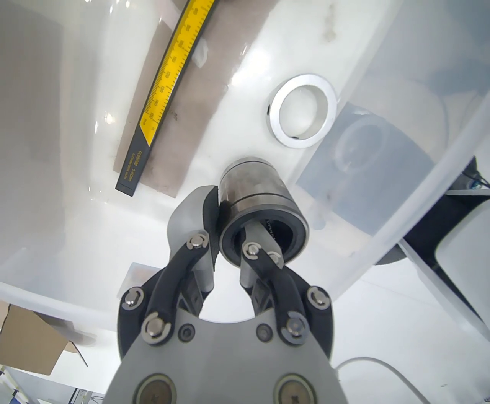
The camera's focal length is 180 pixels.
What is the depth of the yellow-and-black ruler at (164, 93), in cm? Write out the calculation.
Actual size ~ 1.7 cm
Opposite edges: (150, 87), (173, 97)
Size in the image = sqrt((173 - 150)**2 + (97 - 87)**2) = 25 px
Depth = focal length * actual size / size in the image = 180 * 1.7 / 25 = 12.2 cm
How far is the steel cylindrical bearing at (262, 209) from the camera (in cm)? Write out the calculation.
Actual size ~ 5.1 cm
Opposite edges: (219, 213), (298, 207)
Size in the image = sqrt((298 - 219)**2 + (213 - 207)**2) = 79 px
Depth = focal length * actual size / size in the image = 180 * 5.1 / 79 = 11.6 cm
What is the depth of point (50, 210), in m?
0.176
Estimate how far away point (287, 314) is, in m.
0.063
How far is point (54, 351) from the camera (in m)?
0.234
